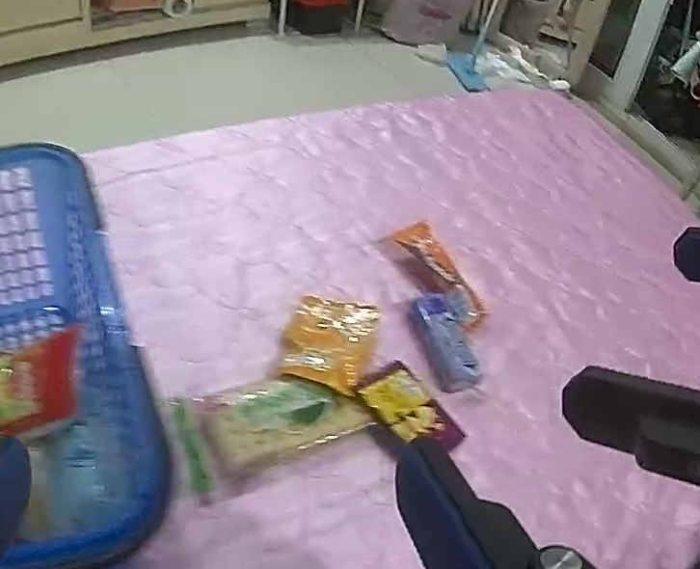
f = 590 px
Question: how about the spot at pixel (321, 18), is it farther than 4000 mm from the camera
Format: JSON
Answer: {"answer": false}

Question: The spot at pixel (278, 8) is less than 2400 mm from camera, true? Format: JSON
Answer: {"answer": true}

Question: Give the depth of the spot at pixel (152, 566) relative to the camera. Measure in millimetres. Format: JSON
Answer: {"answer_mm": 288}

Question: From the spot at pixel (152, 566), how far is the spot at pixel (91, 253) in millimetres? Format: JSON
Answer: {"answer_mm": 175}

